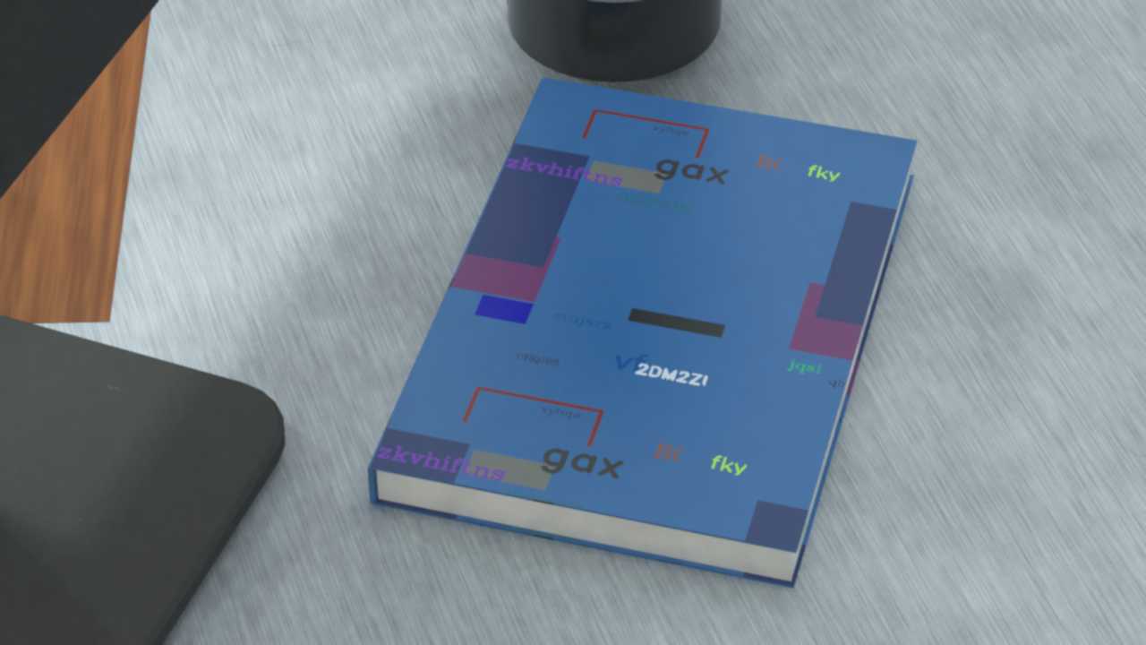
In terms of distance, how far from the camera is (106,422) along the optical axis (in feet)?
3.392

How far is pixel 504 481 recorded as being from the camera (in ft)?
3.284

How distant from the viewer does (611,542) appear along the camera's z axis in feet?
3.288

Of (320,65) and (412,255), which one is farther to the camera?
(320,65)

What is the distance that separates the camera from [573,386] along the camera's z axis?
3.392ft

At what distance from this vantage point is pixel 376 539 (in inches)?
39.65

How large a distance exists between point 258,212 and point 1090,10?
0.355m

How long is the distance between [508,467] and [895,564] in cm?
13.5

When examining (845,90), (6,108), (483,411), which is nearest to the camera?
(6,108)

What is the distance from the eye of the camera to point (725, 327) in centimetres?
105.5

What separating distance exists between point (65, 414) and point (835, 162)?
0.304m

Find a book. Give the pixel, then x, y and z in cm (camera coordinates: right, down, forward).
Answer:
[652,332], at (2.8, 0.4, 105.3)

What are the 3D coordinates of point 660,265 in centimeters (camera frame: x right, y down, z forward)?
(3.2, -2.1, 107.9)

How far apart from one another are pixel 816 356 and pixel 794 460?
5.2cm

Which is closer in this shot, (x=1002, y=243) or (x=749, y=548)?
(x=749, y=548)

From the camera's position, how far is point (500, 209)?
1102mm

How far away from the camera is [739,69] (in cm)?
119.1

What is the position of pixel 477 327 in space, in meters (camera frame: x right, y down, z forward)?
(-0.034, 0.002, 1.056)
